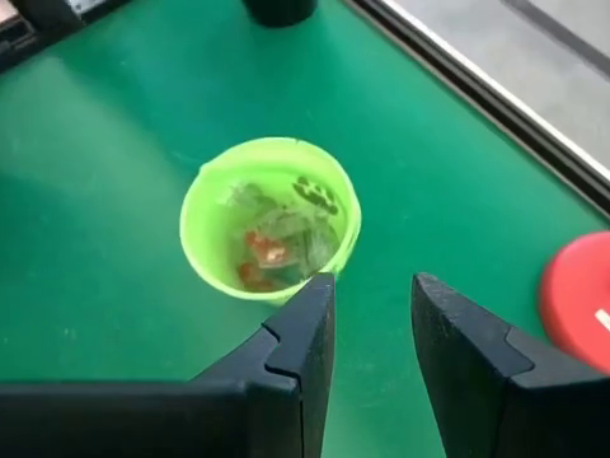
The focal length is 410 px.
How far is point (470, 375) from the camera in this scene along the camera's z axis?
6.7 cm

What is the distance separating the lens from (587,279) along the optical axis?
0.368m

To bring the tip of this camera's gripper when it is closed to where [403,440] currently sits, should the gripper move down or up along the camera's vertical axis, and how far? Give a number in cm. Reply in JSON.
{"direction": "down", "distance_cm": 17.3}

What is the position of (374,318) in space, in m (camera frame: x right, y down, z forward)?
(0.071, 0.090, 0.413)

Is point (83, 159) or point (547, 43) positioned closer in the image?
point (83, 159)

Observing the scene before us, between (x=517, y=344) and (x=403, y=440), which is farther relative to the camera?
(x=403, y=440)

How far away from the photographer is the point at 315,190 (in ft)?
1.380

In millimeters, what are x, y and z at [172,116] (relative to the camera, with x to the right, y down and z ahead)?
(-173, -148, 559)

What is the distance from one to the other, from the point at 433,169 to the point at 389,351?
212 mm

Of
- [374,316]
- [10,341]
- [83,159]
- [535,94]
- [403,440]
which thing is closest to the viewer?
[403,440]

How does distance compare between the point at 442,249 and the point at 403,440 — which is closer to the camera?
the point at 403,440

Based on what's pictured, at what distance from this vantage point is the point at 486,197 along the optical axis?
44.4cm

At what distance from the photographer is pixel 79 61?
0.631 m

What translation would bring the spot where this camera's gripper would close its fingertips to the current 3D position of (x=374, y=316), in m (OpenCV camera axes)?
(0.050, 0.070, 0.306)

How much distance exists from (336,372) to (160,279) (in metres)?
0.216

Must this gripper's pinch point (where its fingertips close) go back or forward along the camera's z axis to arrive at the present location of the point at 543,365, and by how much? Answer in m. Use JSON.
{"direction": "back", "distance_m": 0.050}

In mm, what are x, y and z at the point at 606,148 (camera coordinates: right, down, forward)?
(1021, -273, 1296)

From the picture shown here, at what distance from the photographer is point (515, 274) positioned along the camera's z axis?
0.406 meters

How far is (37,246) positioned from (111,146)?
0.147m

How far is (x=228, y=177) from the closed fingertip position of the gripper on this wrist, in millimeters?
309

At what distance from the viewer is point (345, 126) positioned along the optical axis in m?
0.510

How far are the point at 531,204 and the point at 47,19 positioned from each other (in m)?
0.727

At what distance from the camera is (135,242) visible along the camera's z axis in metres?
0.491

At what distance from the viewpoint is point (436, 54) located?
0.519 metres

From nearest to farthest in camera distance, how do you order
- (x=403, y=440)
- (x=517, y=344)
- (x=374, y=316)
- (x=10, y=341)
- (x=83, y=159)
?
(x=517, y=344) < (x=403, y=440) < (x=374, y=316) < (x=10, y=341) < (x=83, y=159)

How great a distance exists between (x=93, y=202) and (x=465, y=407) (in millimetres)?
537

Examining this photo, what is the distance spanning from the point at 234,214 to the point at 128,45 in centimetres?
37.8
